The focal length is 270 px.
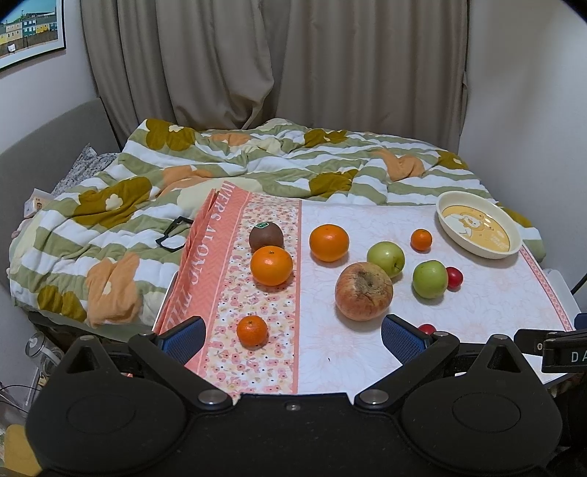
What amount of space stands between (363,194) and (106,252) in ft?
2.712

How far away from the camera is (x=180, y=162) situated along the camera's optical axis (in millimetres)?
992

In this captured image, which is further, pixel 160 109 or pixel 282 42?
pixel 160 109

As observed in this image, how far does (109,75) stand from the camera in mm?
1059

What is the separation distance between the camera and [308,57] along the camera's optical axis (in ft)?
3.888

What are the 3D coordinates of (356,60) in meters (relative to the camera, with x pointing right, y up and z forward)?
(0.337, 1.055, 1.172)

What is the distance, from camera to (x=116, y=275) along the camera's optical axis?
65.0cm

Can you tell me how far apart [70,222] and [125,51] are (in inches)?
42.70

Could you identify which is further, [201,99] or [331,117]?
[331,117]

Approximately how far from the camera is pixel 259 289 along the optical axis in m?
0.379

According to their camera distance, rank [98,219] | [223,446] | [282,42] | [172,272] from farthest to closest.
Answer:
[282,42] → [98,219] → [172,272] → [223,446]

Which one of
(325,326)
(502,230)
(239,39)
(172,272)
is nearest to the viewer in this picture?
(325,326)

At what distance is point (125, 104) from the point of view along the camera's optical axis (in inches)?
48.14

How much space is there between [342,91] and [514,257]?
1.311 meters

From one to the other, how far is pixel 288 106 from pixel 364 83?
454mm

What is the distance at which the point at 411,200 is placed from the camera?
895 millimetres

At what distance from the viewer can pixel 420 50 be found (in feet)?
3.543

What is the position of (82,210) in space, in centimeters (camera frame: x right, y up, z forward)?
(-73.7, 16.1, 73.6)

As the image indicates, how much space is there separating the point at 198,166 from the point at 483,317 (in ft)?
3.318

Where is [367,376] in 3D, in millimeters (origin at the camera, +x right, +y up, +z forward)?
(83, -136, 282)

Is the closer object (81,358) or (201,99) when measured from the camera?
(81,358)

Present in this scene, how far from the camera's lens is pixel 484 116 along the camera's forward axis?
101.1 centimetres

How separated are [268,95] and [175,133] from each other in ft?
1.910
